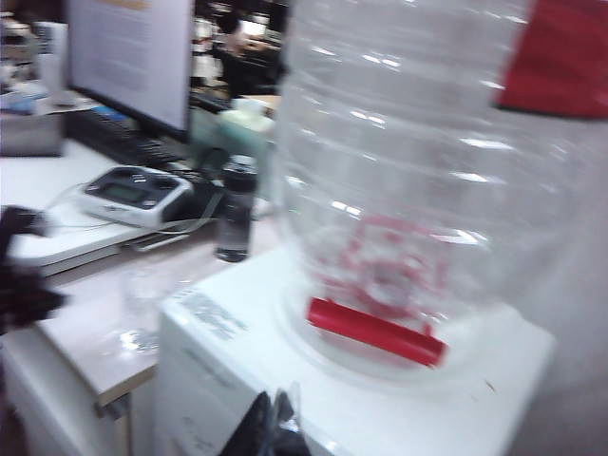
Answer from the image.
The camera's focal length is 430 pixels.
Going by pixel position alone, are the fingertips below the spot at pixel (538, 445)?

no

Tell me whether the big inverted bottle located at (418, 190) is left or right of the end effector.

right

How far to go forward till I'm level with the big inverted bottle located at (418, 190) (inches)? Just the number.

6.6

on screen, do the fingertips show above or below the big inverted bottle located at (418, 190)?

below

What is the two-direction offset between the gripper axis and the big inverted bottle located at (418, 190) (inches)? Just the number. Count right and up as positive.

2.7, -1.3

